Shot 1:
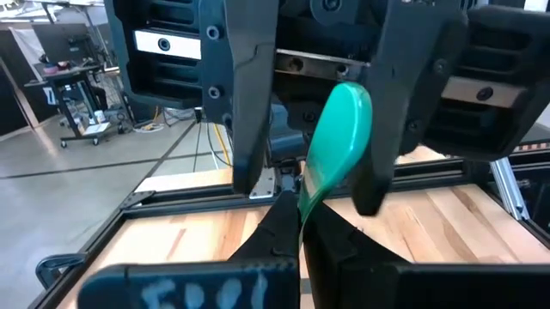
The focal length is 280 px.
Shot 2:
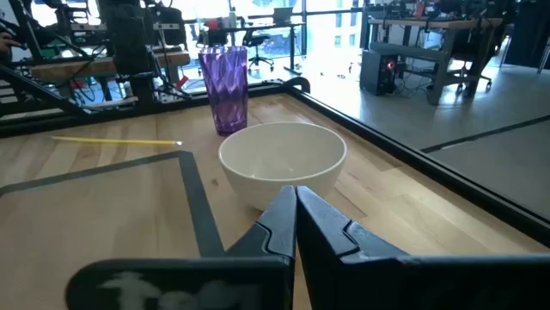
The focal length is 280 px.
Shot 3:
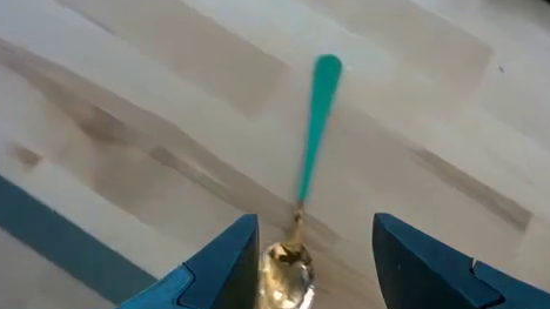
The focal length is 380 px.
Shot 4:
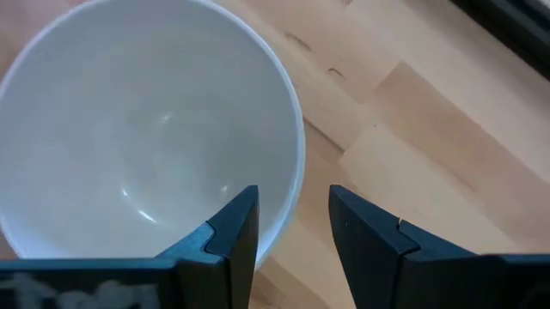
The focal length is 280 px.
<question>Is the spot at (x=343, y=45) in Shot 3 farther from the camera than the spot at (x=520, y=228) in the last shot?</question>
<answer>Yes</answer>
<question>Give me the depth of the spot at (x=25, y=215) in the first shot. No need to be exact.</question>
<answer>2.3 m</answer>
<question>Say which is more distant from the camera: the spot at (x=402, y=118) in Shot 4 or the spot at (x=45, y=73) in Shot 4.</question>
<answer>The spot at (x=402, y=118) in Shot 4</answer>
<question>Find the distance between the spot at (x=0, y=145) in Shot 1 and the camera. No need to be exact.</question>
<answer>4.1 m</answer>
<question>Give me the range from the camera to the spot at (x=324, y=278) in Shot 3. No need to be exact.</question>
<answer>0.2 m</answer>
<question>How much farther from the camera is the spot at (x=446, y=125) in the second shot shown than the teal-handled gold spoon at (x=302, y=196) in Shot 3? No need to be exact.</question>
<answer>2.3 m</answer>
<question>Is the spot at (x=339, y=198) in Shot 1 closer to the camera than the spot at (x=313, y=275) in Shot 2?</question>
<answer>No</answer>
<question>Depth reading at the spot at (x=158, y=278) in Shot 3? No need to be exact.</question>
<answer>0.2 m</answer>
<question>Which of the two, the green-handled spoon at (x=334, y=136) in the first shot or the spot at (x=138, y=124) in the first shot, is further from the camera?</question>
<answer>The spot at (x=138, y=124) in the first shot</answer>
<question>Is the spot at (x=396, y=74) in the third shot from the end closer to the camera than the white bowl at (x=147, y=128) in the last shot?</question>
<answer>No</answer>
